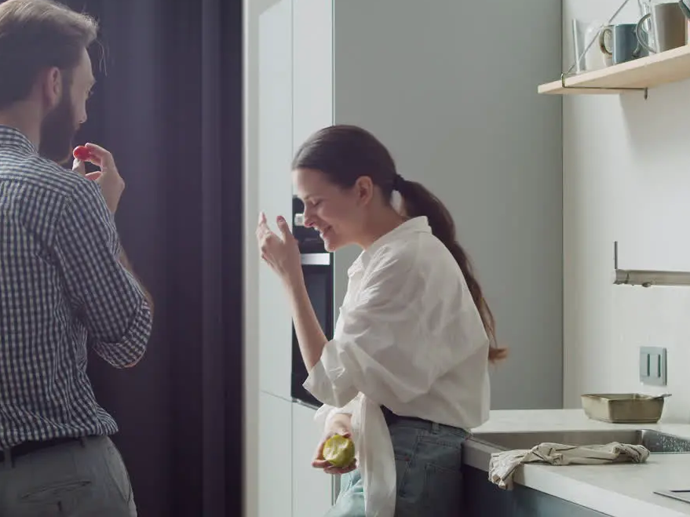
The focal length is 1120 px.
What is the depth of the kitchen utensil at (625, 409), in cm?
241.6
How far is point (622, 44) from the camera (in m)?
2.482
